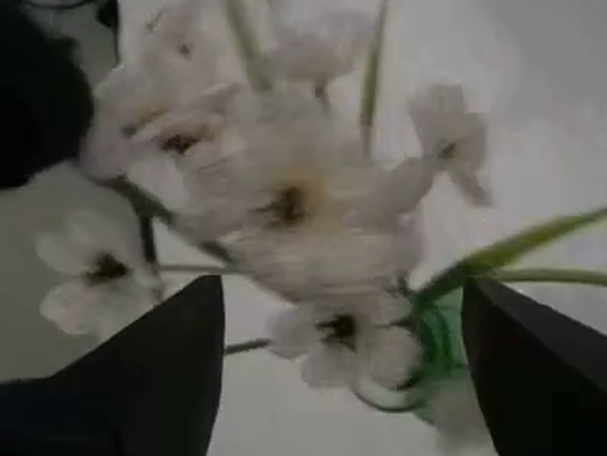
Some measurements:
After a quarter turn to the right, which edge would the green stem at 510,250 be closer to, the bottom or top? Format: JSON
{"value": "bottom"}

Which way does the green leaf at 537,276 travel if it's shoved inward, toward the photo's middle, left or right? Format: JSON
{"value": "left"}

